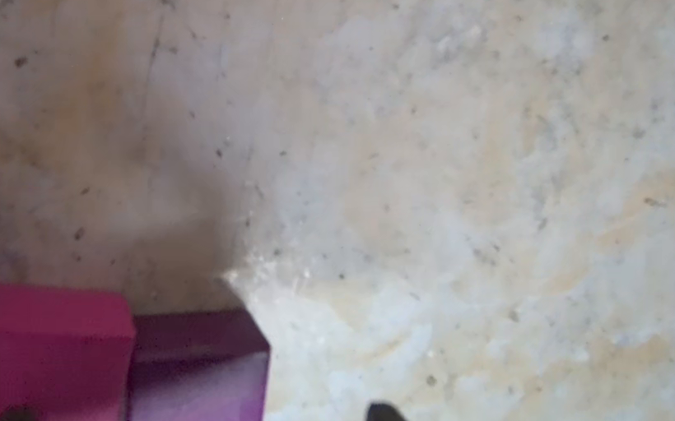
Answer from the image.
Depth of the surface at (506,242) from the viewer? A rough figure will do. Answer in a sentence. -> The range from the camera to the surface at (506,242) is 0.16 meters.
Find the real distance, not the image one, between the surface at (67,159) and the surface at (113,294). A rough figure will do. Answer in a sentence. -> The direct distance between the surface at (67,159) and the surface at (113,294) works out to 0.03 meters.
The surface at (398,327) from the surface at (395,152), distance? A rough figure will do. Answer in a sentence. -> The 3D distance between the surface at (398,327) and the surface at (395,152) comes to 0.04 meters.
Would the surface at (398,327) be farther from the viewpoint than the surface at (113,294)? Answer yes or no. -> yes
